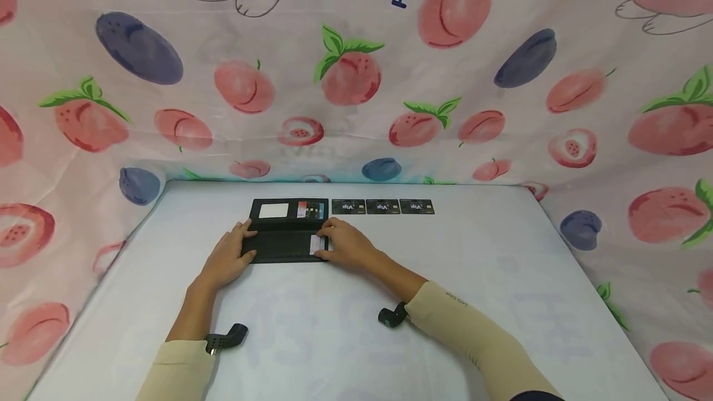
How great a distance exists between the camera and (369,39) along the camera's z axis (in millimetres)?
412

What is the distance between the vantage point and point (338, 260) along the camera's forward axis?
0.525 meters

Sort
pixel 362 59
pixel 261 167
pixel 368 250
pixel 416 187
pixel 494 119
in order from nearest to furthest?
pixel 362 59 → pixel 368 250 → pixel 494 119 → pixel 261 167 → pixel 416 187

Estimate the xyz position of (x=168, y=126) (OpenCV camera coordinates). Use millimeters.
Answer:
(-352, -156, 504)

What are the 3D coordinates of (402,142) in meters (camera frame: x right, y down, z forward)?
(0.103, -0.142, 0.579)

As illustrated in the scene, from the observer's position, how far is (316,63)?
42.6 cm

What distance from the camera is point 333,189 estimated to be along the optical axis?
0.715 meters

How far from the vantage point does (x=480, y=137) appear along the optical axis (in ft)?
1.985

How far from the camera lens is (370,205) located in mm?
680

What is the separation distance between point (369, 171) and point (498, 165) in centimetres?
33.0

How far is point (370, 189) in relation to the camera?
728mm

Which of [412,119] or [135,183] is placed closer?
[412,119]

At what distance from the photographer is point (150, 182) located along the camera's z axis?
2.046 feet

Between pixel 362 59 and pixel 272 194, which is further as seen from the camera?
pixel 272 194

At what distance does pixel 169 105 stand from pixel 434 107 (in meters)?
0.477

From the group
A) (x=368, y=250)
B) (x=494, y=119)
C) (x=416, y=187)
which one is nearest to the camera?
(x=368, y=250)

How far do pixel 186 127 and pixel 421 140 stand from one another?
0.470 meters

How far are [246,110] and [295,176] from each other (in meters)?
0.248

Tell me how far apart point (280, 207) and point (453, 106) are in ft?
1.475

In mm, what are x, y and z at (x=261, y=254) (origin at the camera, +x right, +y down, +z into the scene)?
(-201, 127, 573)

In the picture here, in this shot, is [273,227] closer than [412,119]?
No

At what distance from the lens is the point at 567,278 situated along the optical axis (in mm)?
570

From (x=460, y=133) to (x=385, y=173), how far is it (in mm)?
205
